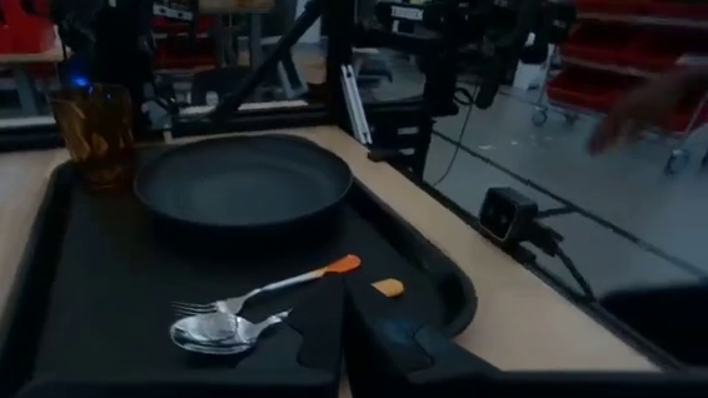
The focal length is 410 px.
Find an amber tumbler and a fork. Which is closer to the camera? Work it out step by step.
Amber tumbler: at (91, 109), depth: about 47.3 cm
Fork: at (230, 304), depth: about 33.4 cm
Comparison: 33.4 < 47.3
Closer: fork
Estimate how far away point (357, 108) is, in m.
0.679
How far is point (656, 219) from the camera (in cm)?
206.9
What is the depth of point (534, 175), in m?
2.504
